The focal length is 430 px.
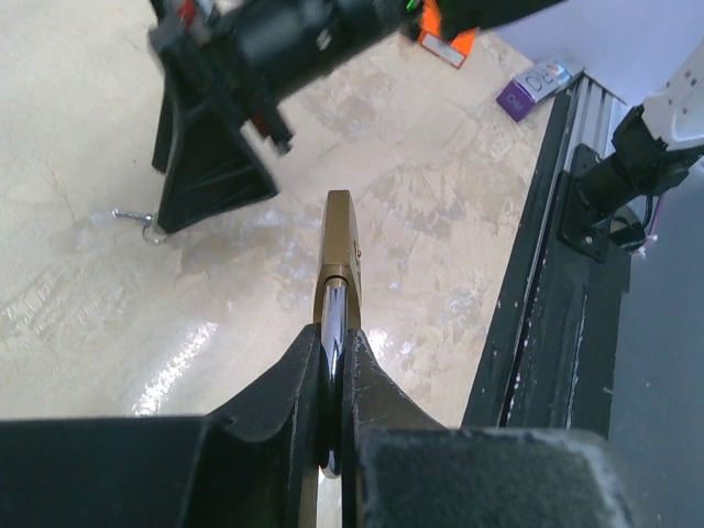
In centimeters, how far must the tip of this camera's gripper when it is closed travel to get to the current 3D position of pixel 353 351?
3.1

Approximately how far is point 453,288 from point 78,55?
0.414 meters

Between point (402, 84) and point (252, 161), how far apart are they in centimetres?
36.5

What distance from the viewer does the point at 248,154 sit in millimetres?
239

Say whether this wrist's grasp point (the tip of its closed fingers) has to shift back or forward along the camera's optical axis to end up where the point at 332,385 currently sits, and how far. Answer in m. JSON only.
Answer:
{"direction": "back", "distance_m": 0.031}

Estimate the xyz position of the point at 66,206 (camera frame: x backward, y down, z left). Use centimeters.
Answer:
(-32.5, -4.7, 22.4)

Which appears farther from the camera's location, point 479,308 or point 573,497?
point 479,308

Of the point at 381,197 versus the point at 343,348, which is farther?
the point at 381,197

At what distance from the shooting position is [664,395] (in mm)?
472

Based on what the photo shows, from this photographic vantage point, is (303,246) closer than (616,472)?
No

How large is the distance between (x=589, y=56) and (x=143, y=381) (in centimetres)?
80.2

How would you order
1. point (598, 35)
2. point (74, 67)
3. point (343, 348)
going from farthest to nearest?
1. point (598, 35)
2. point (74, 67)
3. point (343, 348)

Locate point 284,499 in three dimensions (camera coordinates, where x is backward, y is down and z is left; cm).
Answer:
(-7.2, 3.9, 1.3)

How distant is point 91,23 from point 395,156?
325mm

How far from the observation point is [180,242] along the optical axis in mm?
348

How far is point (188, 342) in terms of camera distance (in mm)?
318

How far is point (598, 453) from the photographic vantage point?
3.2cm

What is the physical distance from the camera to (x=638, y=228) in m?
0.574

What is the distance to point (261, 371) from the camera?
329 mm

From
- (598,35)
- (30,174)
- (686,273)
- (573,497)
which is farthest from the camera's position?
(598,35)

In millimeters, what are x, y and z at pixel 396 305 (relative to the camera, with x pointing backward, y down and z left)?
(-400, 35, -35)

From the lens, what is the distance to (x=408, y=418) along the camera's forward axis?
0.076m

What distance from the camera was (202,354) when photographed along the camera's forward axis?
12.52 inches

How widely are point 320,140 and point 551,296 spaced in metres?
0.306

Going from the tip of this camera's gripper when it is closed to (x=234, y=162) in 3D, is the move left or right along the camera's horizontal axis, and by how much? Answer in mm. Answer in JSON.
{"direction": "left", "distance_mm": 62}

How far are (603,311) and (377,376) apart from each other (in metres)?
0.483

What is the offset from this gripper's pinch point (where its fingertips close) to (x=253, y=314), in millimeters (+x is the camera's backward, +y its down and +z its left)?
(-197, 13, 77)
